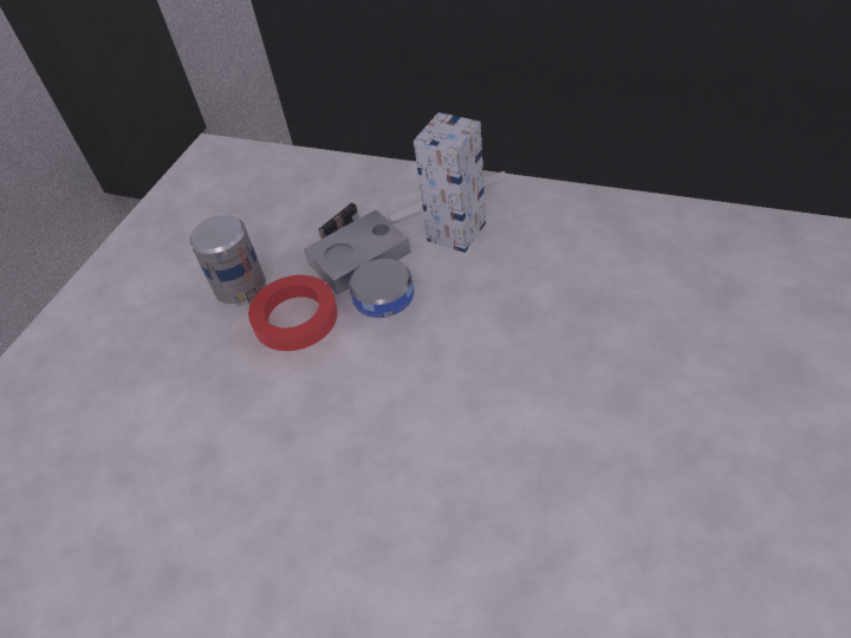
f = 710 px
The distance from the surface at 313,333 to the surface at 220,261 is 15.3 cm.
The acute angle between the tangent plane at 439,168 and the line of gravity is 0 deg.
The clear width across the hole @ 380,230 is 2.5 cm.
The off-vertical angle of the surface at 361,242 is 90 deg.
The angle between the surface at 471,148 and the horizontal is 90 deg.
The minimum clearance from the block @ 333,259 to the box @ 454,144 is 3.1 cm.
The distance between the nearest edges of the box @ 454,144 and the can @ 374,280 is 7.7 cm.
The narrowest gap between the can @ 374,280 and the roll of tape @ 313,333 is 2.2 cm.
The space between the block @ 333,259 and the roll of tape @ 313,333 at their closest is 0.8 cm.
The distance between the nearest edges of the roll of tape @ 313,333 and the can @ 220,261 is 1.2 cm.
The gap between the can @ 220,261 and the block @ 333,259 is 6.4 cm.
